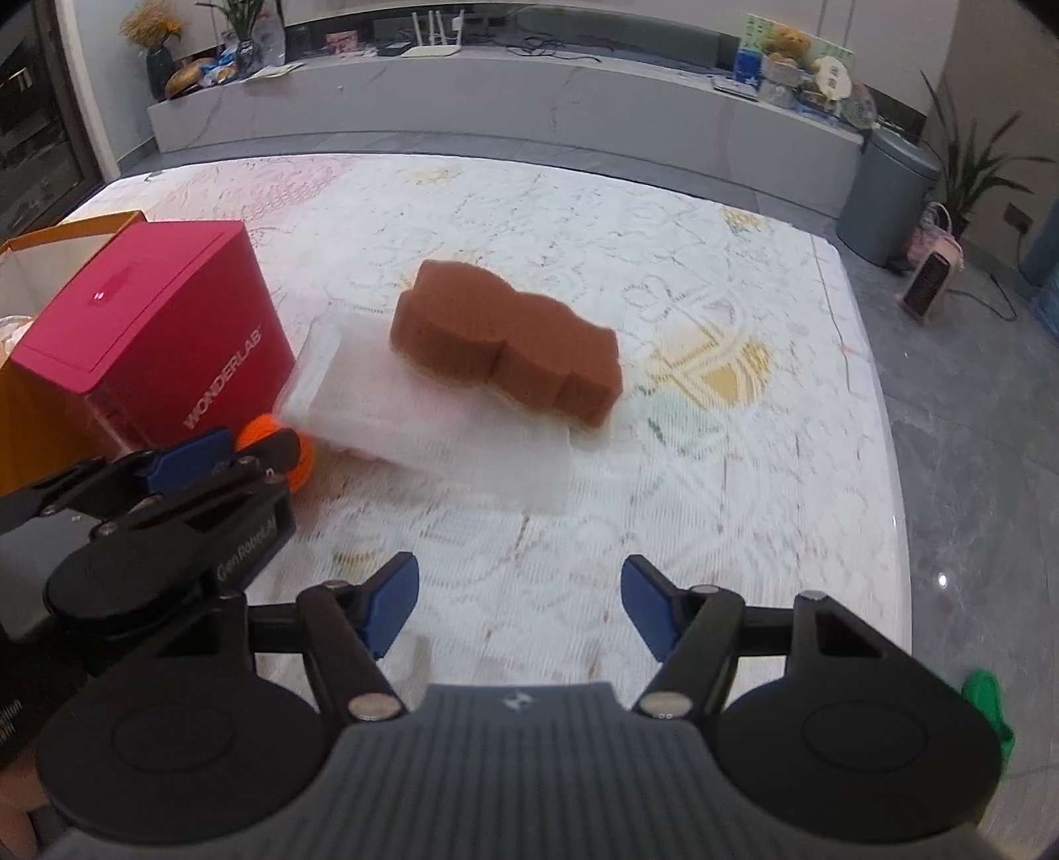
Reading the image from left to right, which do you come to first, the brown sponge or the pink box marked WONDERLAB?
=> The pink box marked WONDERLAB.
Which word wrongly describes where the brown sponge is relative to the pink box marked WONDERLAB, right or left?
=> Left.
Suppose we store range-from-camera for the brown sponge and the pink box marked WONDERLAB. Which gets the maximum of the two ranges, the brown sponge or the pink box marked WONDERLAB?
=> The brown sponge.
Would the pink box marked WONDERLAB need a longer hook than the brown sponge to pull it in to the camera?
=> No.
